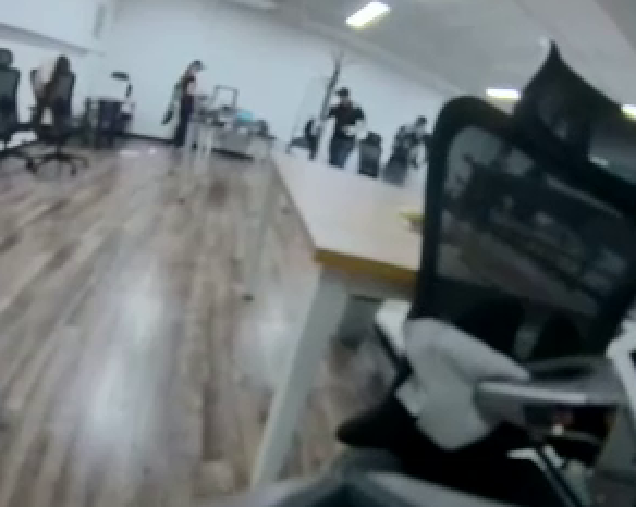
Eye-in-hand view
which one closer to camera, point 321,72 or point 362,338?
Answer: Point 362,338 is closer.
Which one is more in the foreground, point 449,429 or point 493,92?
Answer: Point 449,429, I think.
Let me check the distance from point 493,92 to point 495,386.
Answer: Roughly 6.29 meters in a straight line.
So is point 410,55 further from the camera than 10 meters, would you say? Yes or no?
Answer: No
